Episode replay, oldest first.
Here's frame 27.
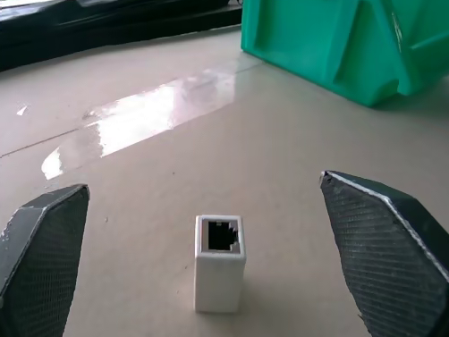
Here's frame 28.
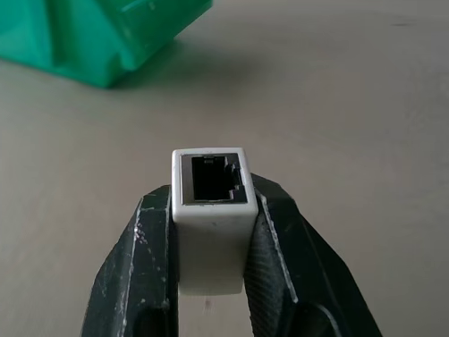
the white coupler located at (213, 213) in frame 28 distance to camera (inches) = 3
